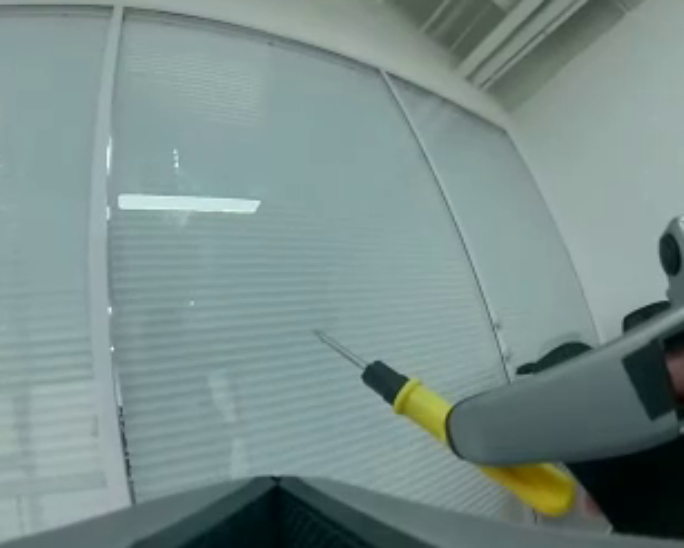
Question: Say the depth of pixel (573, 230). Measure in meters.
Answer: 1.823 m

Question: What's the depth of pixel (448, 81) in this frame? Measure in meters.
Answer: 1.845 m

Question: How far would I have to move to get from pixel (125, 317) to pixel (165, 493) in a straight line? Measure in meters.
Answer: 0.297 m

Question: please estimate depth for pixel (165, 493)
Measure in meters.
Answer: 0.401 m

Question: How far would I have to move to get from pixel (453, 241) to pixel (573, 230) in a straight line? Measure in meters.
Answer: 1.220 m

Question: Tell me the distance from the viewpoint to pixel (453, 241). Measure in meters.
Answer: 1.100 m

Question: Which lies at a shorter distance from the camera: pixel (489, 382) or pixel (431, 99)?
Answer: pixel (489, 382)

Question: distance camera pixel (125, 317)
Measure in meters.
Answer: 0.478 m

